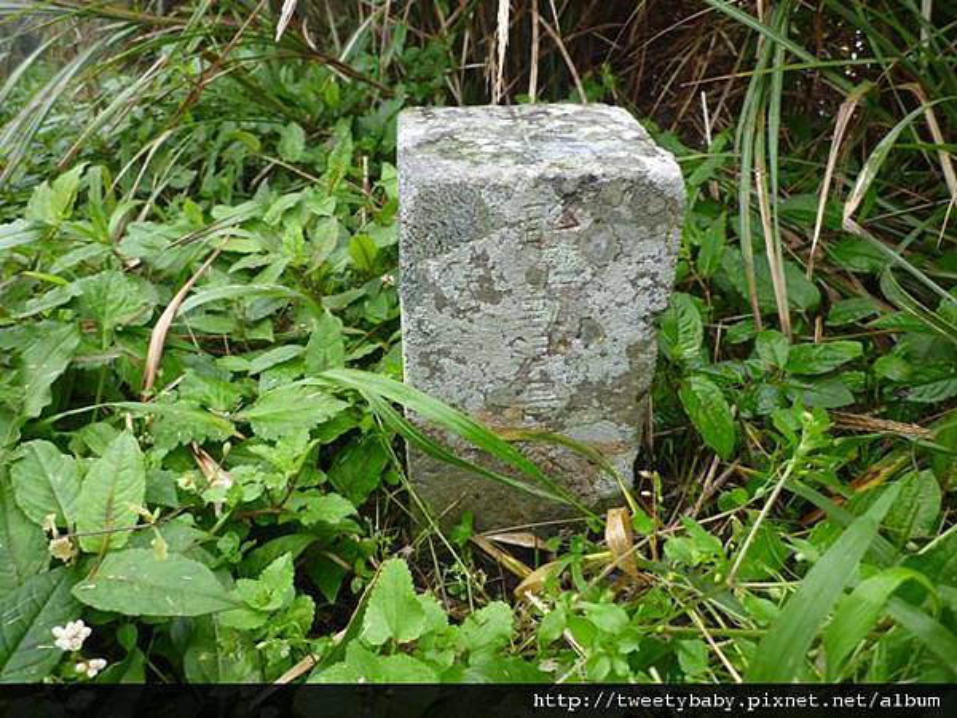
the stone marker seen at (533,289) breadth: 14.3 cm
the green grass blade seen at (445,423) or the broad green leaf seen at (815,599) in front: the broad green leaf
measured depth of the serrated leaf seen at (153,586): 64.1 cm
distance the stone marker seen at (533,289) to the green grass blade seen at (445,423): 8.7 cm
